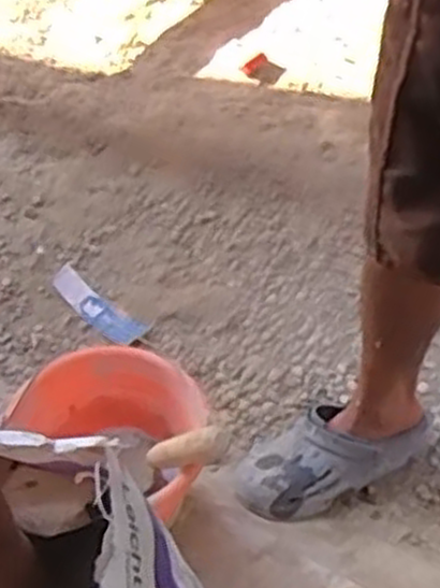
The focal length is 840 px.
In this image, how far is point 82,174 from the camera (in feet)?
5.809

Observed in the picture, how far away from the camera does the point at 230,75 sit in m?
1.961

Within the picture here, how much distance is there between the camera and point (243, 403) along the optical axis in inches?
50.78

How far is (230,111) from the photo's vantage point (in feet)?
6.076

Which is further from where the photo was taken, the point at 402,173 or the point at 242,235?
the point at 242,235

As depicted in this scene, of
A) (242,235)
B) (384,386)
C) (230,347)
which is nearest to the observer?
(384,386)

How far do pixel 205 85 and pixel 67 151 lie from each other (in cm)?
36.2

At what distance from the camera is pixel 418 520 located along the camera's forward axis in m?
1.142

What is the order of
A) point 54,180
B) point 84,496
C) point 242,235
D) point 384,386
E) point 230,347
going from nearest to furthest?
point 84,496, point 384,386, point 230,347, point 242,235, point 54,180

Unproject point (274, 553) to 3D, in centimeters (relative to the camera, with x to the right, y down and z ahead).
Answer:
(6.4, 31.8, 104.6)

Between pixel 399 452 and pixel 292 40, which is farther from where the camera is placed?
pixel 292 40

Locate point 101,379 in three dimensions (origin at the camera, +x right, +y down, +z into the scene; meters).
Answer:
(-0.160, 0.116, 1.114)

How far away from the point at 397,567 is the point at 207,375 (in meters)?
0.415

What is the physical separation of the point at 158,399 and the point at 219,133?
0.823 metres

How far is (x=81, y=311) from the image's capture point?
57.14 inches

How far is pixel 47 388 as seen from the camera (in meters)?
1.073

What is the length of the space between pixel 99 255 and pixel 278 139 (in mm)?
460

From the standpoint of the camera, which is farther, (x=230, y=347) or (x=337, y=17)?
(x=337, y=17)

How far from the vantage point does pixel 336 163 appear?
1.661 meters

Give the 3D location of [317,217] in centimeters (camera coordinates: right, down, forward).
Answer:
(17.0, -13.7, 155.8)

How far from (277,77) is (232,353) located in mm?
821

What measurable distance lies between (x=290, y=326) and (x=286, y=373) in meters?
0.098

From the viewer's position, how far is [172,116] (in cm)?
187.9
